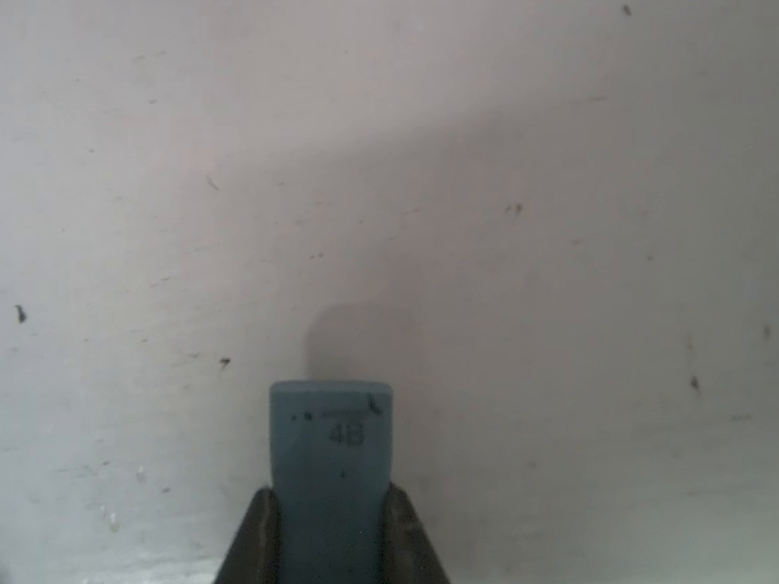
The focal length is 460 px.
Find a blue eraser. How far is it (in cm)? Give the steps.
Location: (330, 420)
Edges: (279, 513), (381, 513)
Size in the image = 381 - 279 = 102 px
True size: about 1.9 cm
Distance = focal length * true size / size in the image = 460 * 1.9 / 102 = 8.6 cm
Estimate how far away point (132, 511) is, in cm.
11.0
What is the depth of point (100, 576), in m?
0.110
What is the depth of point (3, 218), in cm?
11.3
